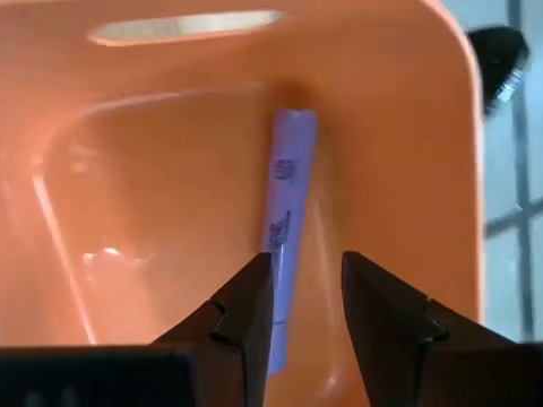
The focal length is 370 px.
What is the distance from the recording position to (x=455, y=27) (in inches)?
3.76

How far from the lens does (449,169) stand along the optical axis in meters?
0.12

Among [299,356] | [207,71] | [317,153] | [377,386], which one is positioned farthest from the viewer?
[299,356]

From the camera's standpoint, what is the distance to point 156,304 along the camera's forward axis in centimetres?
16.1

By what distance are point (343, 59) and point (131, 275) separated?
11.9 cm

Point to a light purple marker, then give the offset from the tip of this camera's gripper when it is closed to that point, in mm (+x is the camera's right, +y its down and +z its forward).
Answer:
(284, 215), offset (-7, -14, 47)

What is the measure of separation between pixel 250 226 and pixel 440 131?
0.290 feet

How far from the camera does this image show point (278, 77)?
14.4 cm

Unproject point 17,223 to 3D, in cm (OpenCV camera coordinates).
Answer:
(-9.5, 0.7, 13.7)

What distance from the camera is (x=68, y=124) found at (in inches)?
5.29

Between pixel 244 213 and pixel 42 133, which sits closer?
pixel 42 133

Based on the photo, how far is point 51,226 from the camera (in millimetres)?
141

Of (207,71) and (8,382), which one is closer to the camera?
(8,382)

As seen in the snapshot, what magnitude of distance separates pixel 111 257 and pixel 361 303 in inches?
4.27

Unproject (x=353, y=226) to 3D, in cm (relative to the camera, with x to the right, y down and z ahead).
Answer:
(3.8, 1.1, 16.8)

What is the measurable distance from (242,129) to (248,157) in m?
0.01

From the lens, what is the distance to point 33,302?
0.14 m

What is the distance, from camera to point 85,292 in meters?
0.15
